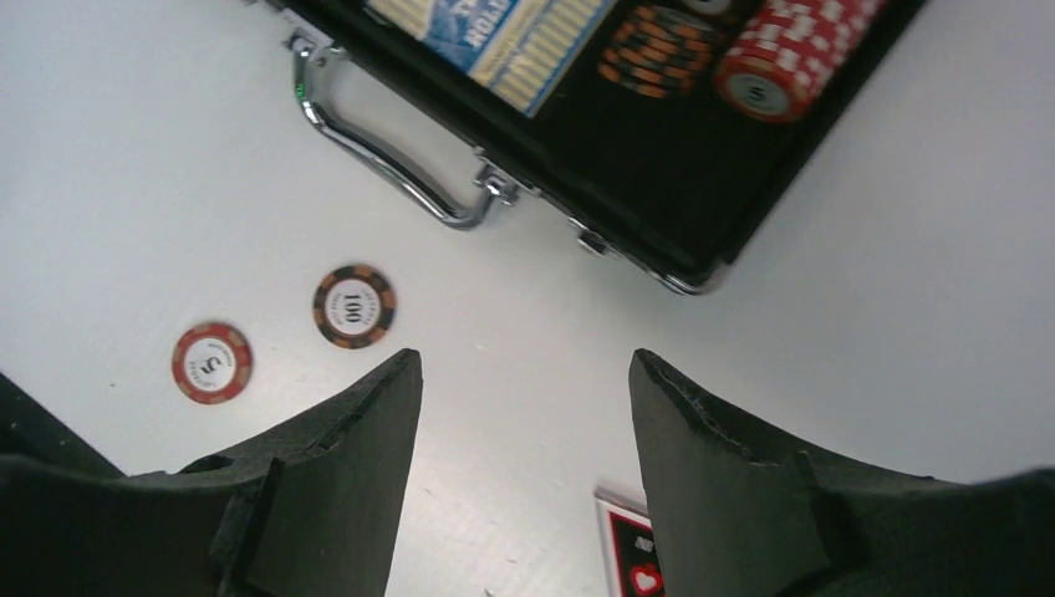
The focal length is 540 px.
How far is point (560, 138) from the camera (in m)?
0.226
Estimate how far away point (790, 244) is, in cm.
24.5
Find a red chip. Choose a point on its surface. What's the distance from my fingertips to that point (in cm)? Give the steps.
Where the fingertips would meet: pixel (526, 359), depth ≈ 14.9 cm
Red chip: pixel (210, 353), depth ≈ 26.3 cm
Forward = object depth − fingertip depth = 26.3 − 14.9 = 11.4 cm
Right of the fingertips ≈ -15.7 cm
Down from the fingertips ≈ 1.0 cm
Total distance = √(forward² + right² + down²) = √(11.4² + (-15.7)² + 1.0²) = 19.4 cm
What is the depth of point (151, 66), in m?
0.268
